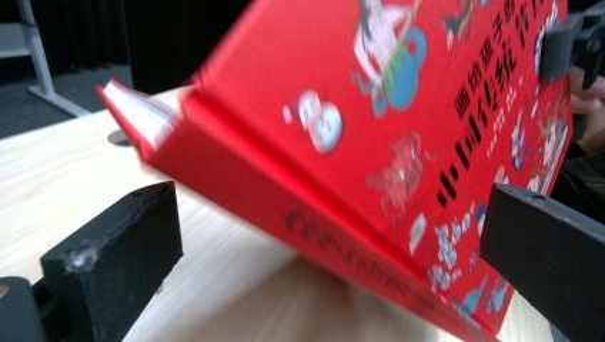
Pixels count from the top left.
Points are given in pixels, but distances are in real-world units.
the point at x=441, y=244 to the point at x=550, y=270 straight line ... 1.8 in
line length the point at x=347, y=113 to the point at x=411, y=227 ... 2.2 in
Euclidean distance the point at x=501, y=23 to the point at x=63, y=37 ... 98.9 in
the point at x=550, y=270 camera distance ... 2.9 in
farther from viewpoint the point at x=63, y=37 vs the point at x=411, y=227 ... the point at x=63, y=37
the point at x=347, y=113 vs the point at x=501, y=23 nearer ... the point at x=347, y=113
estimated depth of the point at x=328, y=50 ... 2.8 in
